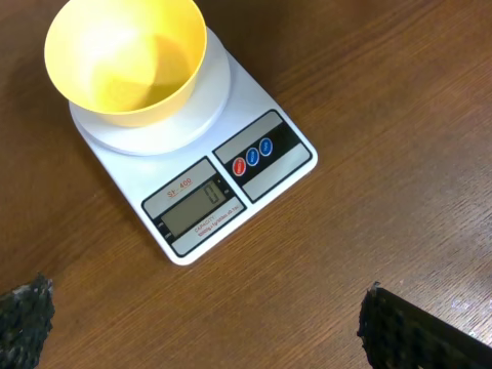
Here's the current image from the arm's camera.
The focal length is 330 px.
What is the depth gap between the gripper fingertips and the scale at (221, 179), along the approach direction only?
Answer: 18.0 centimeters
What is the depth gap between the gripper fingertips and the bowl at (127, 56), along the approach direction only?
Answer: 23.7 centimeters
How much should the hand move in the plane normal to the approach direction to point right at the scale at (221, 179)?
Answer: right 0.9 centimeters and down 4.6 centimeters
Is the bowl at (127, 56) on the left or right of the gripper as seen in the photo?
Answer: left
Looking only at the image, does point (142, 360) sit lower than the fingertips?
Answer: yes
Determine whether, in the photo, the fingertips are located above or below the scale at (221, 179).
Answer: below
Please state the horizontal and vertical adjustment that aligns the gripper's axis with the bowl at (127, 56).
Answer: left 7.3 centimeters and up 4.5 centimeters
